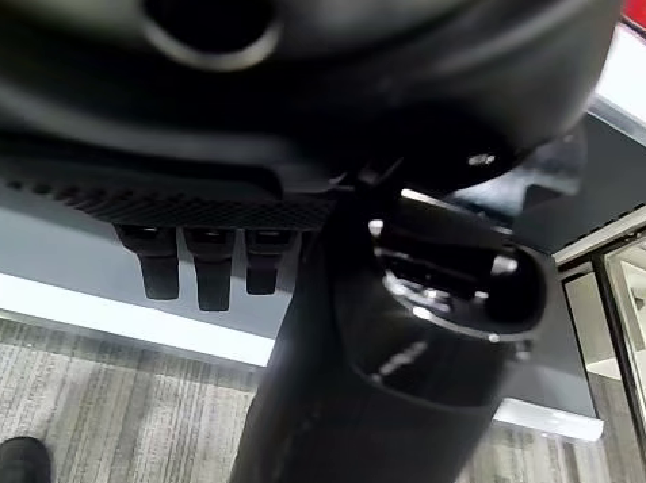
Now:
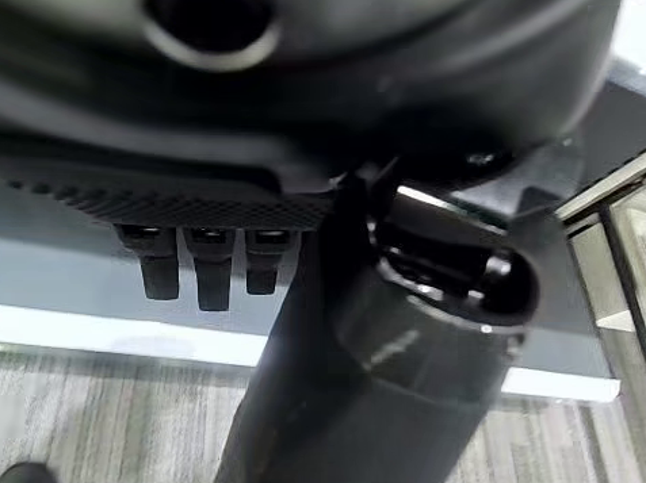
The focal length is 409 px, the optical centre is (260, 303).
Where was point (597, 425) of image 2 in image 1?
[580, 465]
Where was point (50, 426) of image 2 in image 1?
[51, 405]
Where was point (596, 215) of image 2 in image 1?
[589, 264]
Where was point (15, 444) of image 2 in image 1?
[15, 418]
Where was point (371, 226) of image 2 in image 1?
on the gripper
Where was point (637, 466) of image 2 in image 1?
out of view
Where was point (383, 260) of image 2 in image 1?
on the gripper
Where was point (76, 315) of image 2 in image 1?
[92, 298]
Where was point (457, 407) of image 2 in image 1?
on the gripper
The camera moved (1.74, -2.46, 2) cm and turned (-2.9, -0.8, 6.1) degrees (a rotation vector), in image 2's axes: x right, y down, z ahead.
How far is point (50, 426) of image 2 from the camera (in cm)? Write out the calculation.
In image 1: (51, 405)
Lens distortion: small
Corrected for the turn = (51, 405) rotated by (2.9, 0.8, -6.1) degrees = (71, 403)
Parallax in y = 403 - 426 = -23 px
Pixels from centre = 403 - 303 = 100 px
Depth = (focal length * move down - pixels from centre * move ahead) / parallax = (409 * (-2.46) - 100 * 2) / (-23) = (-1006.14 - 200) / (-23) = -1206.14 / (-23) = 52.4 cm
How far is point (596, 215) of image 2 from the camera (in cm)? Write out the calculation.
In image 1: (589, 264)
Lens distortion: small
Corrected for the turn = (589, 264) rotated by (2.9, 0.8, -6.1) degrees = (594, 207)
Parallax in y = 207 - 215 = -8 px, too small to triangulate
Depth: about 74.1 cm
